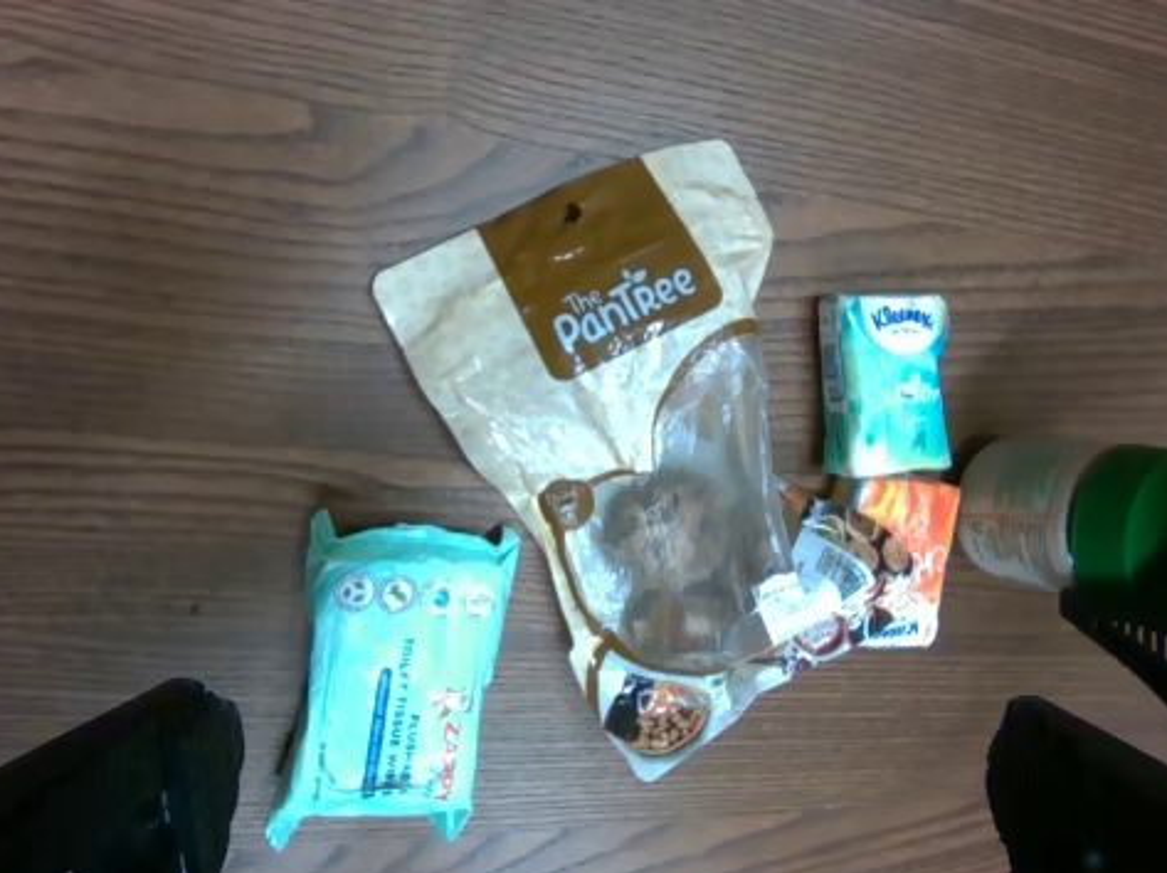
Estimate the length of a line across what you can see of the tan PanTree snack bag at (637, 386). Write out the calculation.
Physical size ≈ 19.0 cm
Endpoints: (540, 199), (774, 647)
Size in the image = √((774 − 540)² + (647 − 199)²) = 505 px
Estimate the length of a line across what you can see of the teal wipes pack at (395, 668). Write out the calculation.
Physical size ≈ 10.8 cm
Endpoints: (374, 814), (417, 526)
Size in the image = √((417 − 374)² + (814 − 526)²) = 291 px
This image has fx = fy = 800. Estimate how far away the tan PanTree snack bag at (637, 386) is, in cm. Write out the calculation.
Depth = focal length × physical size ÷ size in the image = 800 × 19.0 ÷ 505 = 30.1 cm
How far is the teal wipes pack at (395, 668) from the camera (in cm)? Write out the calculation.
Depth = focal length × physical size ÷ size in the image = 800 × 10.8 ÷ 291 = 29.7 cm
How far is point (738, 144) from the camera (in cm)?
32.6
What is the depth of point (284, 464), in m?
0.295
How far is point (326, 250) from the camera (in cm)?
28.8
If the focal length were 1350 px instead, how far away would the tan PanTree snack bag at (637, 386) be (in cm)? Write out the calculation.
Depth = focal length × physical size ÷ size in the image = 1350 × 19.0 ÷ 505 = 50.8 cm
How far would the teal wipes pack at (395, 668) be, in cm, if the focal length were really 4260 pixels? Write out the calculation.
Depth = focal length × physical size ÷ size in the image = 4260 × 10.8 ÷ 291 = 158.1 cm
